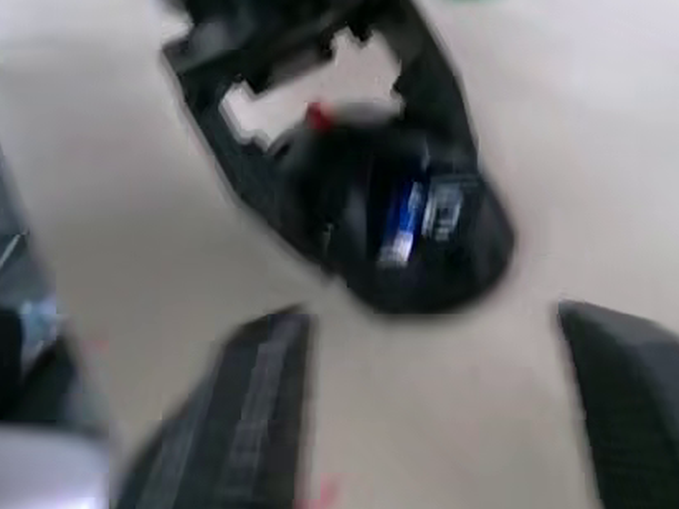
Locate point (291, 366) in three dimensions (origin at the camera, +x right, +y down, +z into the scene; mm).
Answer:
(-6, 13, 76)

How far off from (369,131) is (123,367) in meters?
0.113

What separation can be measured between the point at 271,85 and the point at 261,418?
0.624 feet

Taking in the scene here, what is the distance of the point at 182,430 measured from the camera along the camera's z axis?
6.5 cm

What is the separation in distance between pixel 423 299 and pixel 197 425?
141mm

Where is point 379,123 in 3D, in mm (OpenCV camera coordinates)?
(14, -46, 226)

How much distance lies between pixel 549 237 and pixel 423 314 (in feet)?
0.177

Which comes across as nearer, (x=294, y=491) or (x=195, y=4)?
(x=294, y=491)

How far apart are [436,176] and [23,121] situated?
0.728 feet

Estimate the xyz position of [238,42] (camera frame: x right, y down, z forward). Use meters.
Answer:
(-0.031, -0.066, 0.203)

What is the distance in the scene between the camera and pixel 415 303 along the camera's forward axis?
201 millimetres

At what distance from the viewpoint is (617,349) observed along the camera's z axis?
76mm

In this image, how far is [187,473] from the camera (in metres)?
0.060

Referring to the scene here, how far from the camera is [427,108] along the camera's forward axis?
0.226 m

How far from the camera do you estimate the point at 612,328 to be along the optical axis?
0.080m

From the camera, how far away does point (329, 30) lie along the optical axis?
0.725 ft

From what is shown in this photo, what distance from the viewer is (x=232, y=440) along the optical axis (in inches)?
2.49

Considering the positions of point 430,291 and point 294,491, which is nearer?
point 294,491

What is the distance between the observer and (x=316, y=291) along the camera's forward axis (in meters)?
0.218

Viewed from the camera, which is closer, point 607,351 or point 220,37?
point 607,351
